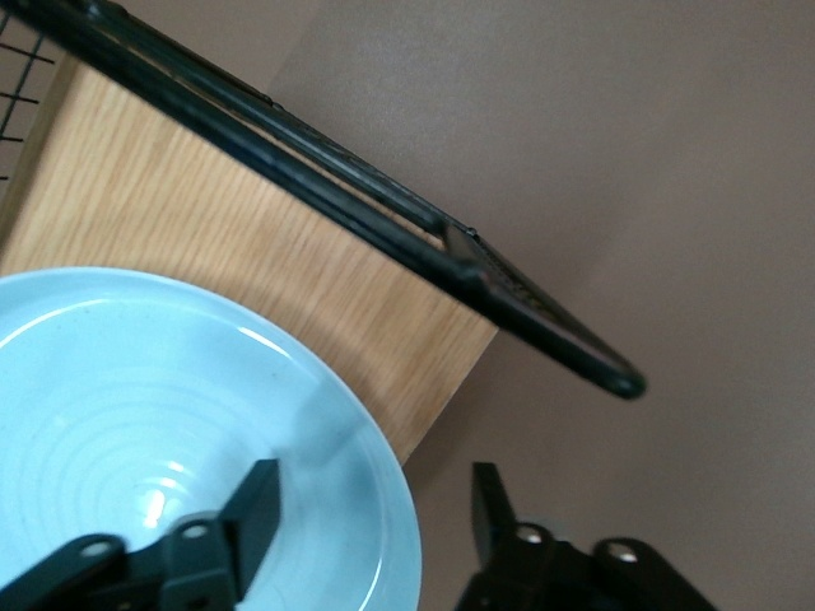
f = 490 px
I need the offset from my fingertips to the plate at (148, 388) along my own left/right, up/down and forward/back axes.
[a] 73 mm right, 34 mm up, 2 mm back
[b] 73 mm left, 34 mm up, 2 mm back
[c] 73 mm right, 34 mm down, 2 mm back
[d] 73 mm left, 34 mm down, 2 mm back
Answer: b
